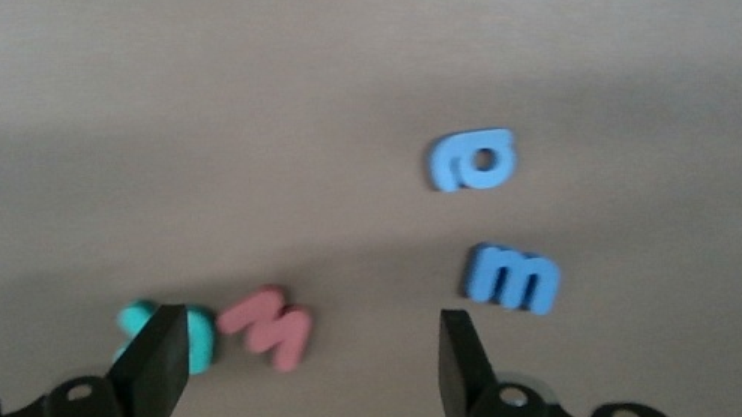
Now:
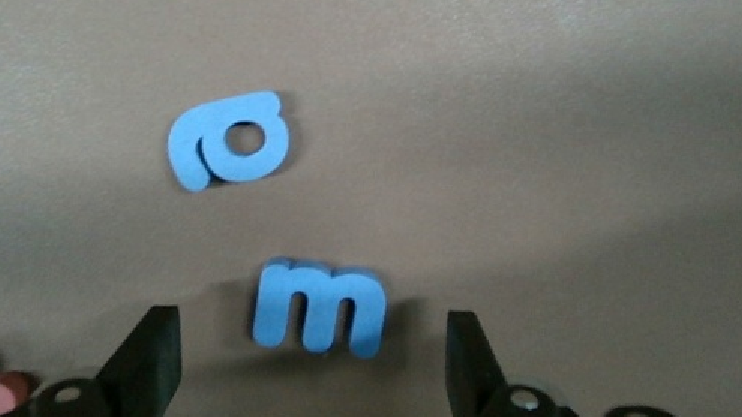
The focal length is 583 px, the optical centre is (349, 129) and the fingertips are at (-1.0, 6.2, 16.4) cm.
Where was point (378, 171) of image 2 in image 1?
[568, 190]
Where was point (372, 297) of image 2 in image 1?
[551, 275]
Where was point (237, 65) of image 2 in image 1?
[483, 108]
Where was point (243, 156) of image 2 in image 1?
[482, 172]
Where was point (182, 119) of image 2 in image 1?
[444, 142]
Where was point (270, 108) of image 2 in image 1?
[505, 141]
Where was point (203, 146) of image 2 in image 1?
[456, 162]
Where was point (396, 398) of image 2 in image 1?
[557, 342]
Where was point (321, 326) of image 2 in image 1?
[514, 290]
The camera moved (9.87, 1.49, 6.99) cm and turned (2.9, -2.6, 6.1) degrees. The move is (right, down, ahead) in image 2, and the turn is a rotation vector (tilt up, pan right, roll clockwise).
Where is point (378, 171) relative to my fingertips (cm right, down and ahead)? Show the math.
Match in image 1: (568, 190)
Lens distortion: small
Without the rotation = (568, 190) rotated by (-2.9, 2.6, -6.1) degrees = (607, 196)
Disparity in x = 607 - 378 = 229 px
Pixels from centre = 607 - 349 = 258 px
Depth = (focal length · move right - pixels from centre · move ahead) / disparity = (583 · 9.87 - 258 · 6.99) / 229 = (5754.21 - 1803.42) / 229 = 3950.79 / 229 = 17.3 cm
Right of the camera = (x - centre x) · depth / focal length = (378 - 349) · 17.3 / 583 = 0.9 cm
Down from the camera = (y - centre y) · depth / focal length = (171 - 129) · 17.3 / 583 = 1.2 cm
From the fingertips = (right, down, depth) - fingertips = (0.9, 1.2, 17.3) - (-1.0, 6.2, 16.4) = (1.9, -5.0, 0.9) cm
Between the fingers? no
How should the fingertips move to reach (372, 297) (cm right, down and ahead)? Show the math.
Match in image 1: (551, 275)
Lens distortion: small
Without the rotation = (551, 275) rotated by (-2.9, 2.6, -6.1) degrees = (601, 285)
Disparity in x = 601 - 372 = 229 px
Pixels from centre = 601 - 349 = 252 px
Depth = (focal length · move right - pixels from centre · move ahead) / disparity = (583 · 9.87 - 252 · 6.99) / 229 = (5754.21 - 1761.48) / 229 = 3992.73 / 229 = 17.4 cm
Right of the camera = (x - centre x) · depth / focal length = (372 - 349) · 17.4 / 583 = 0.7 cm
Down from the camera = (y - centre y) · depth / focal length = (297 - 129) · 17.4 / 583 = 5.0 cm
From the fingertips = (right, down, depth) - fingertips = (0.7, 5.0, 17.4) - (-1.0, 6.2, 16.4) = (1.7, -1.2, 1.0) cm
Between the fingers? maybe
